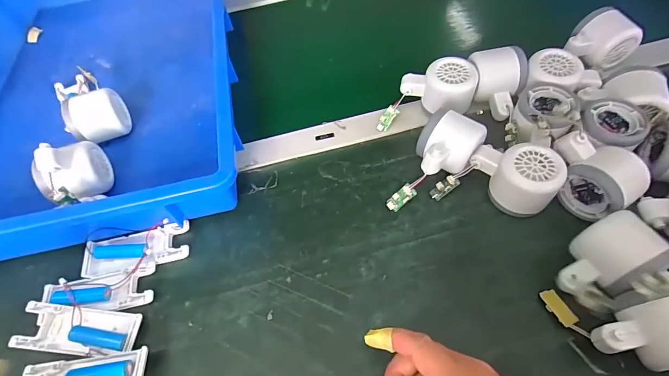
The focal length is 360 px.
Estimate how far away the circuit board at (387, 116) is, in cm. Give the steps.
Edge pixels: (395, 107), (378, 130)
True size ≈ 3.5 cm
Size in pixels = √((395 − 378)² + (130 − 107)²) = 29 px
Depth = focal length × true size ÷ size in pixels = 360 × 3.5 ÷ 29 = 43.4 cm
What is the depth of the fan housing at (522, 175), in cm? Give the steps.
Edge pixels: (489, 179), (566, 178)
True size ≈ 7.8 cm
Size in pixels = √((566 − 489)² + (179 − 178)²) = 77 px
Depth = focal length × true size ÷ size in pixels = 360 × 7.8 ÷ 77 = 36.5 cm
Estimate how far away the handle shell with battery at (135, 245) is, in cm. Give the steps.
Edge pixels: (84, 252), (189, 228)
True size ≈ 11.2 cm
Size in pixels = √((189 − 84)² + (252 − 228)²) = 108 px
Depth = focal length × true size ÷ size in pixels = 360 × 11.2 ÷ 108 = 37.3 cm
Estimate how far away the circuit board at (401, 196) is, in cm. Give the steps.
Edge pixels: (388, 209), (412, 188)
True size ≈ 3.4 cm
Size in pixels = √((412 − 388)² + (209 − 188)²) = 32 px
Depth = focal length × true size ÷ size in pixels = 360 × 3.4 ÷ 32 = 38.2 cm
